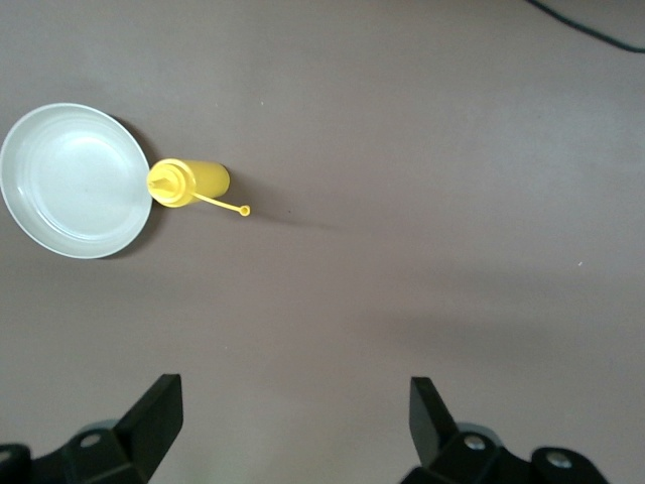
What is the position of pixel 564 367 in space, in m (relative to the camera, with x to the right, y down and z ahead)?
(0.352, 0.182, 0.567)

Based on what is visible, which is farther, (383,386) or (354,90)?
(383,386)

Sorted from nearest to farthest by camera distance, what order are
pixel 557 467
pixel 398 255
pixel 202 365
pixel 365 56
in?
1. pixel 557 467
2. pixel 365 56
3. pixel 398 255
4. pixel 202 365

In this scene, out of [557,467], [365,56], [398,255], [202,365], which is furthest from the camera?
[202,365]

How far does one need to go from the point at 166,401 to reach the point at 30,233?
513mm

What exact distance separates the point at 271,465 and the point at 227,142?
19.38 inches

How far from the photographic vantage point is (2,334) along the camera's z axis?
0.571 meters

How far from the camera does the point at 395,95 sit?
0.495 m

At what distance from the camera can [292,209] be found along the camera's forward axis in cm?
52.5

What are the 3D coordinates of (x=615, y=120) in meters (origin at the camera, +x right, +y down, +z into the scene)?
(0.373, -0.158, 0.497)

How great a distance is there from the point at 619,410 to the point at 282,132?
63.8 centimetres

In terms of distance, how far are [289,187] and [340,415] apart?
0.350 metres

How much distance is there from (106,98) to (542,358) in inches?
27.64

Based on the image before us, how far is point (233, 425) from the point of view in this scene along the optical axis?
0.595 metres

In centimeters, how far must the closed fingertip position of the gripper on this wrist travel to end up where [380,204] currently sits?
38.5

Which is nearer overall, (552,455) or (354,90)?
(552,455)

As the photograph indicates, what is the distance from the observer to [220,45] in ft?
1.598

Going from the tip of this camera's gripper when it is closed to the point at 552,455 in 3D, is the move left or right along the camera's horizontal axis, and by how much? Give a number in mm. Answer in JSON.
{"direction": "right", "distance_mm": 68}

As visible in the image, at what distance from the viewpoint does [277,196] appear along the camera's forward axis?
0.522 m

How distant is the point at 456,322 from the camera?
556mm

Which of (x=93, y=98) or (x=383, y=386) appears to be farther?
(x=383, y=386)

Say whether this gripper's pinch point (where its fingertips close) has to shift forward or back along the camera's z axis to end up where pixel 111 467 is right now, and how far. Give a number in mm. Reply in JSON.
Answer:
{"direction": "back", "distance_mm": 70}

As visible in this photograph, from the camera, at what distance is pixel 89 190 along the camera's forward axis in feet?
1.708

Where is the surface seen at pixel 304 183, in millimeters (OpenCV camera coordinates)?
(-27, -80, 518)

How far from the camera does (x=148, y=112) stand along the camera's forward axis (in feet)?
1.657

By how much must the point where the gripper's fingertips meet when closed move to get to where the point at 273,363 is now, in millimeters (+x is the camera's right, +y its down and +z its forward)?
(-65, 117, 409)

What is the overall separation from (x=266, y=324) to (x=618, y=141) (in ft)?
1.741
